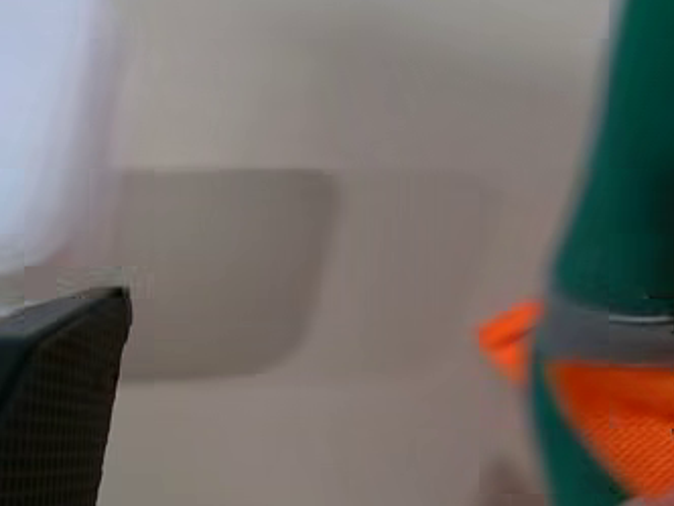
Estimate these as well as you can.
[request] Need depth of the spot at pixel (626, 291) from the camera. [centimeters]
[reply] 11.2 centimeters.
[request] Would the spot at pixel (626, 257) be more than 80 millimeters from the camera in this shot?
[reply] Yes.
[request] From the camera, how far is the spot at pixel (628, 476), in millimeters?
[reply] 112 millimeters.
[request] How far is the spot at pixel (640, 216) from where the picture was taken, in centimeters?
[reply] 10.5 centimeters.
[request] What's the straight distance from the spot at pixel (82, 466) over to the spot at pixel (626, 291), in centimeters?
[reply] 7.5 centimeters.
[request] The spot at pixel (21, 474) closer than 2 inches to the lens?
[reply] No.
